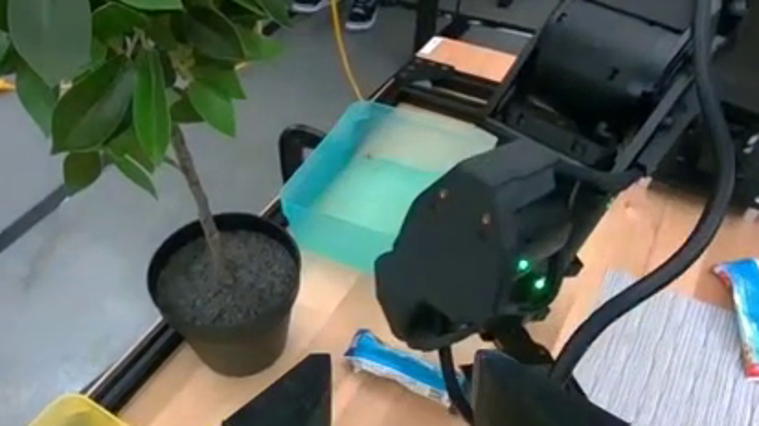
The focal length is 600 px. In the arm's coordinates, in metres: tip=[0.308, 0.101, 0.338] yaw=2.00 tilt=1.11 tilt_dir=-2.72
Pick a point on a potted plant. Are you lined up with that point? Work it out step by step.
Potted plant: at (122, 19)
Where the gripper would land if it went straight down: below the image
Offset right in the image ≈ -0.089 m
Offset up in the image ≈ 0.165 m
Image right, in the arm's axes = (cos(yaw), sin(yaw)) = (cos(2.00), sin(2.00)) = (-0.416, 0.909)
Image up, in the arm's axes = (-sin(yaw), cos(yaw)) = (-0.909, -0.416)
Move = offset right * image right + offset up * image up = -0.089 * (-0.416, 0.909) + 0.165 * (-0.909, -0.416) = (-0.113, -0.150) m
New position = tip + move = (0.308, 0.101) + (-0.113, -0.150) = (0.195, -0.049) m
Distance to move = sqrt((-0.113)^2 + (-0.150)^2) = 0.188 m
Lined up (within 0.02 m)? 0.188 >= 0.02, so no
